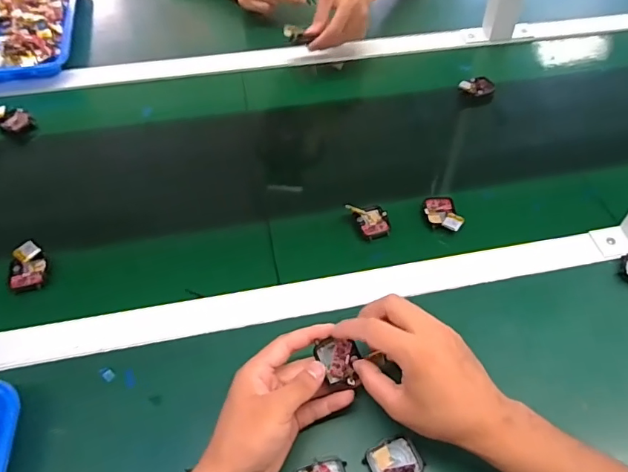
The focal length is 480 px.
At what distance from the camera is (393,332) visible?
35.5 centimetres

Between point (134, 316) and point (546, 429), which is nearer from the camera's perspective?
point (546, 429)

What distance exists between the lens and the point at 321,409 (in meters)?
0.402

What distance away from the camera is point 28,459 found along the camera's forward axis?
0.395 m

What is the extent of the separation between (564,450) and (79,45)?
88.6cm

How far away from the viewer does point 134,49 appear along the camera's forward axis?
848mm

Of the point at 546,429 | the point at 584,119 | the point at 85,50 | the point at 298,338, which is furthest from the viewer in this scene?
the point at 85,50

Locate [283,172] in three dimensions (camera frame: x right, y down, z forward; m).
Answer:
(-0.069, -0.147, 1.161)

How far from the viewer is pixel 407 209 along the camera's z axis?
56.5cm

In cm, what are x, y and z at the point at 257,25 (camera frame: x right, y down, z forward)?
(-9.5, -35.9, 87.5)

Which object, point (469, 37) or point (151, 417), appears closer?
point (151, 417)

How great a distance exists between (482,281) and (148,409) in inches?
13.93

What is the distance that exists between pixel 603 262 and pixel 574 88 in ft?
1.244

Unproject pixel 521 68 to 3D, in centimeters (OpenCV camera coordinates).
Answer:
(33.7, -27.0, 78.1)

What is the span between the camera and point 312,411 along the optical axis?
0.402 m

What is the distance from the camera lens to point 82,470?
40.1cm

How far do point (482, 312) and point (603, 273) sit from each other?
14.1 centimetres

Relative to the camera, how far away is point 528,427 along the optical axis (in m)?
0.333

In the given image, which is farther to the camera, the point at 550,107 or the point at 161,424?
the point at 550,107

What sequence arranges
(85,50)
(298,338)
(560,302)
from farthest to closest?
(85,50)
(560,302)
(298,338)

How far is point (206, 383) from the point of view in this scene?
0.456 meters

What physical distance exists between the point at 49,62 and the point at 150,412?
537mm

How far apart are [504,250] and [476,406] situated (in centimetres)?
25.2
